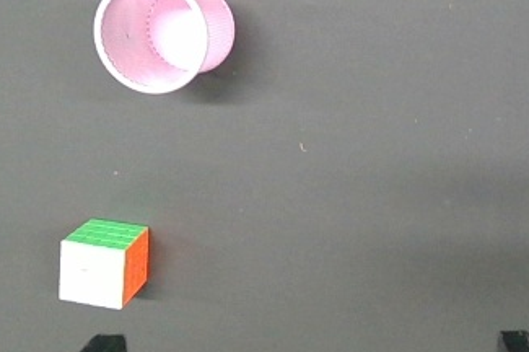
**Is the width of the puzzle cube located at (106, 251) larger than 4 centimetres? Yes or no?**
yes

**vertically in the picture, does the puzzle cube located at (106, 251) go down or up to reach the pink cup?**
up

